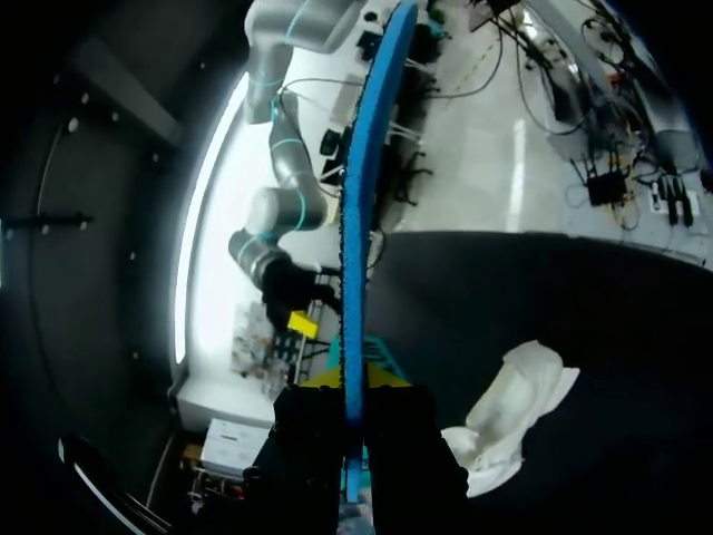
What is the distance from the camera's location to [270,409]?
2.959 metres

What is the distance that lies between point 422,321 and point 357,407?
1.716 feet

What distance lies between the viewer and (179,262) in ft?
7.398

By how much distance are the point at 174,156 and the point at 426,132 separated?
10.600 ft

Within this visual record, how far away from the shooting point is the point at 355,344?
7.4 centimetres

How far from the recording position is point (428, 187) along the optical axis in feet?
7.035

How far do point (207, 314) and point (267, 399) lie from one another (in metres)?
1.599

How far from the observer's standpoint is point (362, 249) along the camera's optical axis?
69 mm

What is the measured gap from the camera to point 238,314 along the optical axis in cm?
295.3

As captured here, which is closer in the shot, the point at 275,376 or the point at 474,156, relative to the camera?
the point at 474,156

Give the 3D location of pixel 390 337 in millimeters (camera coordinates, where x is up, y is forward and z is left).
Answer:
(-196, 710, -98)

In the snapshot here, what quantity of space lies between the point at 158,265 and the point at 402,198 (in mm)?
3273

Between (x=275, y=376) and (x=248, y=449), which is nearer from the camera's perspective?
(x=248, y=449)

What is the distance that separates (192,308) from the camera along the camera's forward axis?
2.808 metres

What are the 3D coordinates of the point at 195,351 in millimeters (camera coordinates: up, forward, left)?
(-1220, 2914, 2573)

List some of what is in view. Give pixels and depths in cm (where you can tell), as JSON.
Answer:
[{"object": "insole", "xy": [353, 223], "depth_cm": 6.8}, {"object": "dark bench", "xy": [623, 322]}, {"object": "shoe", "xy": [508, 418], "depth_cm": 19.7}]

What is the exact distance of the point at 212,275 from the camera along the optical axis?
2798 mm

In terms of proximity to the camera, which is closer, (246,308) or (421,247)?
(421,247)
